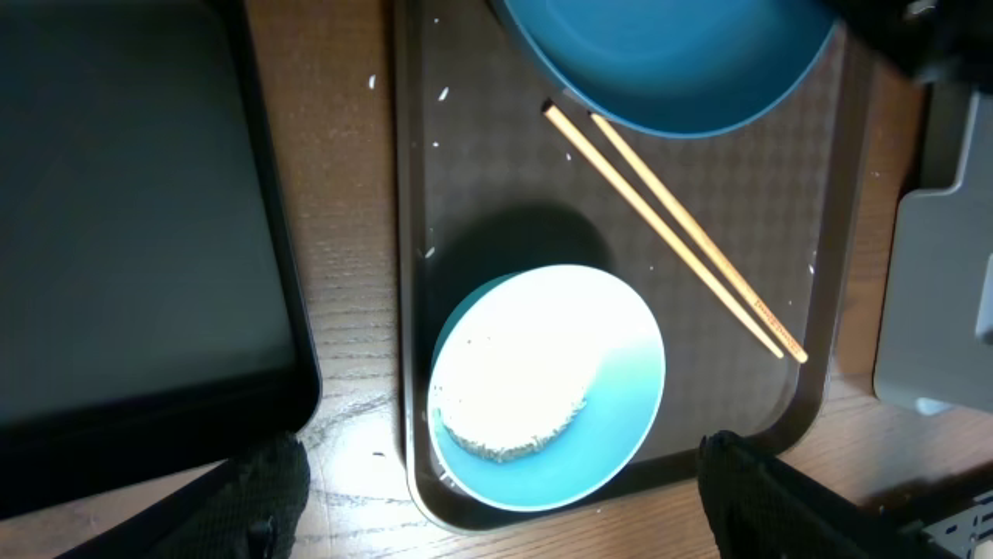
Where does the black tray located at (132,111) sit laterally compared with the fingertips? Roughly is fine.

left 14 centimetres

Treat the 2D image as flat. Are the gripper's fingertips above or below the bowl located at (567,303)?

below

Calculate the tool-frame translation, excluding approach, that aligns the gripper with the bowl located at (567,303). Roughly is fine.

right 4 centimetres, down 6 centimetres

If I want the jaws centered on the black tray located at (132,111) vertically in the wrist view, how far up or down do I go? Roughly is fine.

up 5 centimetres

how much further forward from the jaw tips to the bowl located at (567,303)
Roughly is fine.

16 centimetres

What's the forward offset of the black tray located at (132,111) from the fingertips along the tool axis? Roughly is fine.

13 centimetres

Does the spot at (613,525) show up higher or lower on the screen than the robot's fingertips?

lower

